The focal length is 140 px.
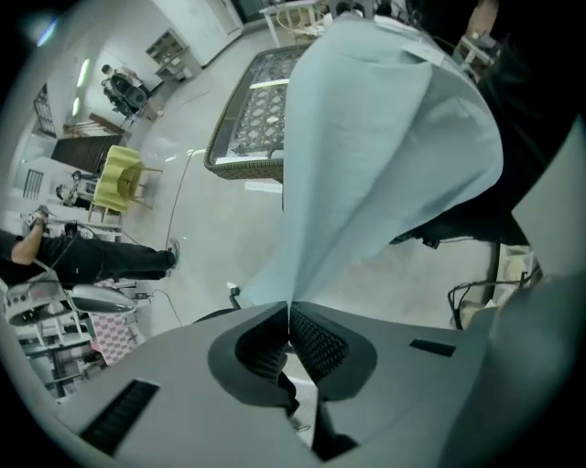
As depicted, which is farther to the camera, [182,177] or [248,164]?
[182,177]

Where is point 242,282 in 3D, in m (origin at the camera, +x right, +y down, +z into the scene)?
(-0.350, 0.363, 0.958)

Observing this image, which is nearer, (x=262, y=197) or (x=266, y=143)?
(x=266, y=143)

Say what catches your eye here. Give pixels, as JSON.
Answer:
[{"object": "fabric", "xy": [366, 138]}]

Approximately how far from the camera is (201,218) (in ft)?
3.543

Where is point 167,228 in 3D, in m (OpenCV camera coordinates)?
(-1.300, -0.063, 1.182)

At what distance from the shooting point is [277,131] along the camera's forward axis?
26.1cm

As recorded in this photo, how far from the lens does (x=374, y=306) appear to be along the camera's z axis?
745mm

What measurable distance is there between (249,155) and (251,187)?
790mm

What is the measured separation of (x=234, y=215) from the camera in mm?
1012

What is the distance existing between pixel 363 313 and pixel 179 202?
183.9cm

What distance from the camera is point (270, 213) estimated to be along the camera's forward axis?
0.952 m

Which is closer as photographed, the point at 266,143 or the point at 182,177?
the point at 266,143

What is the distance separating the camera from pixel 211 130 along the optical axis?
46.26 inches

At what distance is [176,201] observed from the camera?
3.870ft

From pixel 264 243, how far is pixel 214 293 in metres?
0.613

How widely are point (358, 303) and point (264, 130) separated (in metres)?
0.984

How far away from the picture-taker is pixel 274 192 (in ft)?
3.153
